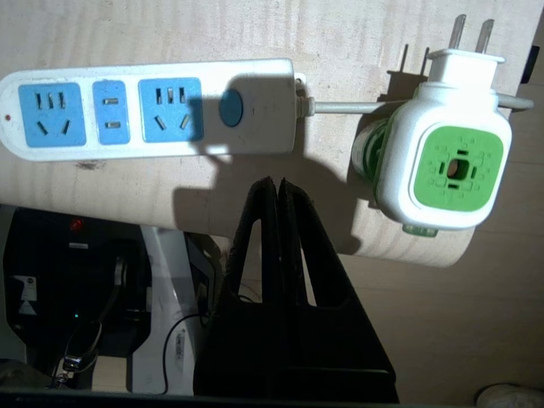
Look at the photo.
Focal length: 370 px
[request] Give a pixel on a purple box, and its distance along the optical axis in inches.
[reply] purple box not found
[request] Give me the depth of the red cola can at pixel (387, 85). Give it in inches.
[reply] red cola can not found
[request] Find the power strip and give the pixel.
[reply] (143, 111)
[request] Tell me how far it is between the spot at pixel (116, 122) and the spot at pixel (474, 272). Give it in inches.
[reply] around 45.6 in
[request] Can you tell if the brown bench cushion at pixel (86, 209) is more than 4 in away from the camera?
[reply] not visible
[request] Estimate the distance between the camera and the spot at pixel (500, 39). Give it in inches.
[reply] around 9.5 in
